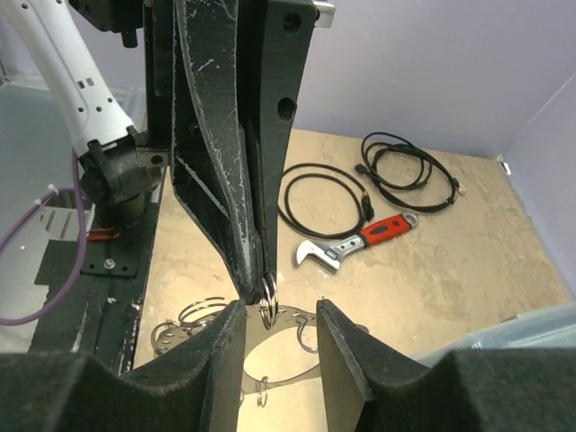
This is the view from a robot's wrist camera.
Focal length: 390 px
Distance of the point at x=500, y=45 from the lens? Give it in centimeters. It's roughly 70.5 cm from the lens.
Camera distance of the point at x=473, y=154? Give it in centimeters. Roughly 91.4 cm.
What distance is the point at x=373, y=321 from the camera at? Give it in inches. Looks like 22.1 in.
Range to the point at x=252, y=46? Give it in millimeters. I'd say 153 mm.
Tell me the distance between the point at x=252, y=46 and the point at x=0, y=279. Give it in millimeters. Roughly 480 mm in a straight line.
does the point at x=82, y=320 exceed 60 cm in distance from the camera No.
